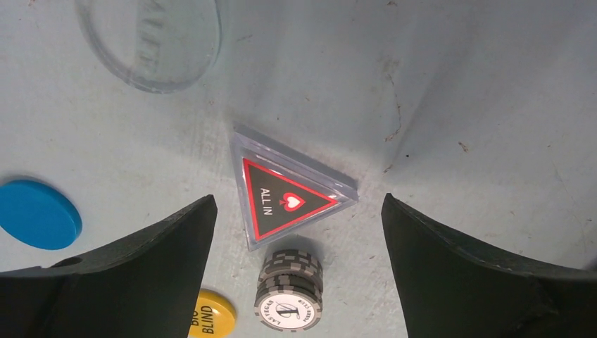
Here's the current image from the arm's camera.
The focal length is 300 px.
[request] Figure out the distance from the fingertips to the yellow button seen at [214, 313].
[reply] 4.9 inches
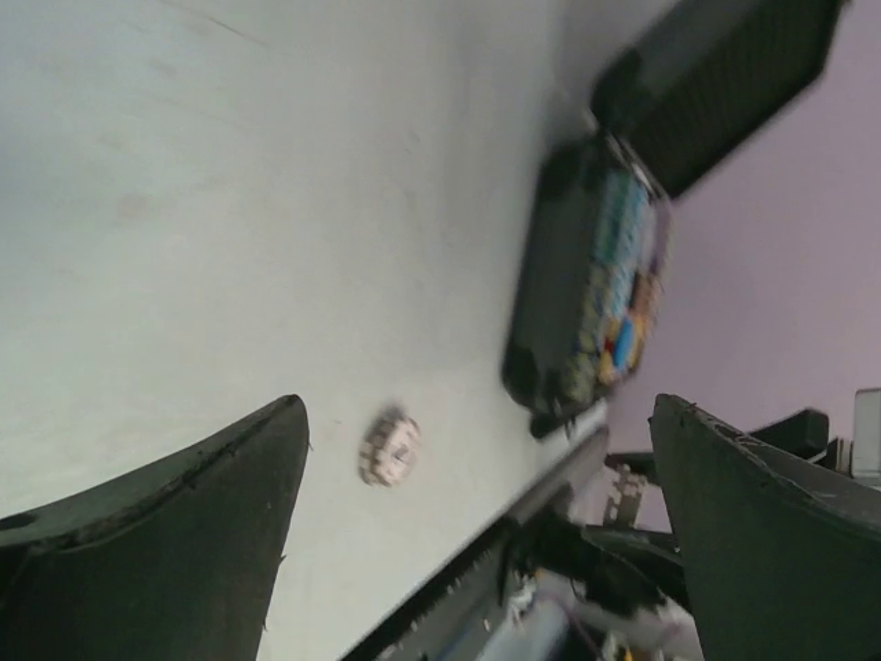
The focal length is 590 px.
[request] Figure out the distance from the fingertips to the case seen at [730, 55].
[reply] 16.2 inches
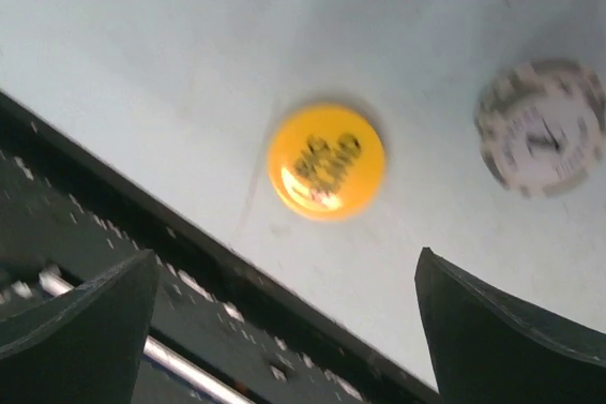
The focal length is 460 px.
[request] Figure out the distance from the fingertips to the yellow button seen at [324, 153].
[reply] 2.5 inches
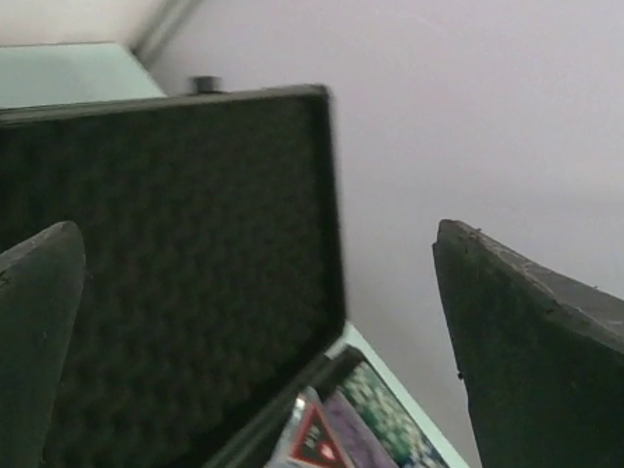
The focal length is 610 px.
[request] Figure out the distance from the fingertips to the case seen at [189, 179].
[reply] 7.8 inches
